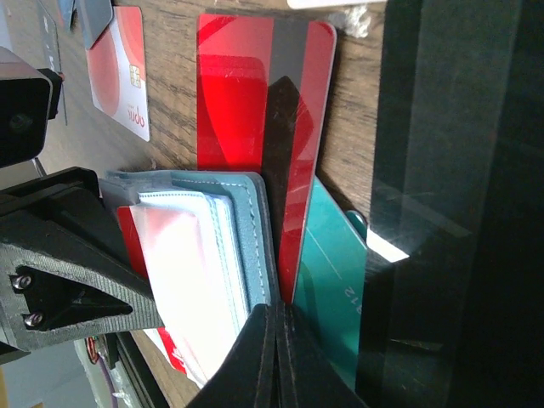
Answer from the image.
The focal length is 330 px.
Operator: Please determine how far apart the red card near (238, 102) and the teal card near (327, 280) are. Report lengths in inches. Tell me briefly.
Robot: Close to 2.1 in.
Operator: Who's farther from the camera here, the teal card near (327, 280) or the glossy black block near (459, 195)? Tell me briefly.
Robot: The teal card is the more distant one.
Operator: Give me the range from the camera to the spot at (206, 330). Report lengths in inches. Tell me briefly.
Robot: Maybe 4.7 in.
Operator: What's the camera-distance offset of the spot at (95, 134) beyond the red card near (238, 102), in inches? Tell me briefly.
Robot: Approximately 5.1 in.
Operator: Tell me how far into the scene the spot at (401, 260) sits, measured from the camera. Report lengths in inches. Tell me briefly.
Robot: Its depth is about 2.5 in.
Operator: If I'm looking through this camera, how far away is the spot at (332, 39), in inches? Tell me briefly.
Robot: I'd estimate 2.5 in.
